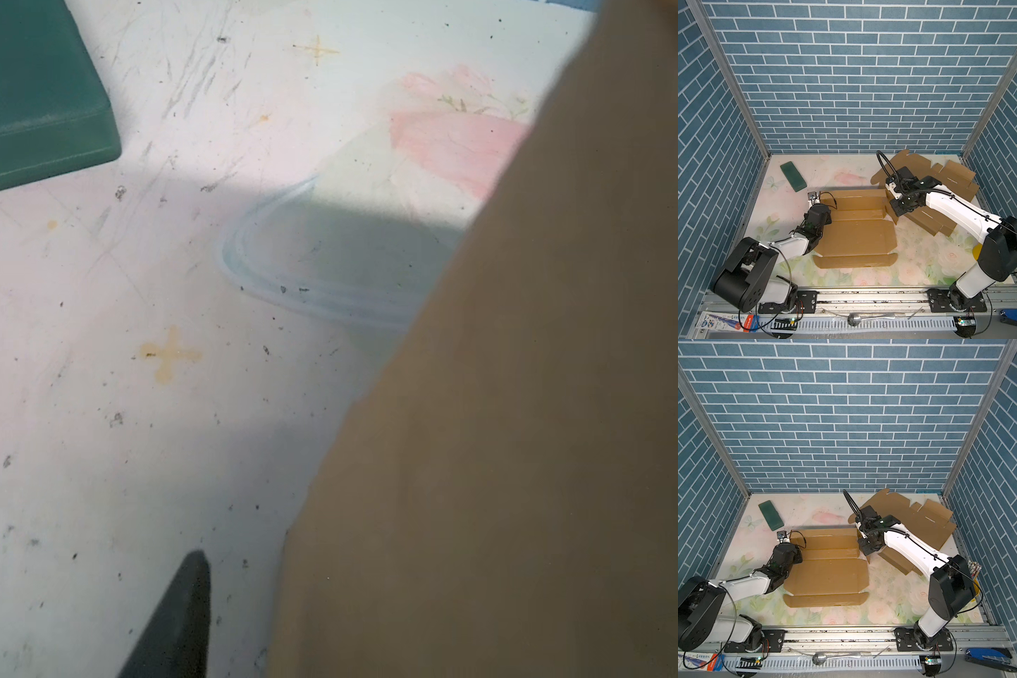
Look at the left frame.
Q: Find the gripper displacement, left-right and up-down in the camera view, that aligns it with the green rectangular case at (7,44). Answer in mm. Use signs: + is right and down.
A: [-131, -86]
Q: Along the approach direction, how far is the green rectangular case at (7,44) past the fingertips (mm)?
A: 204
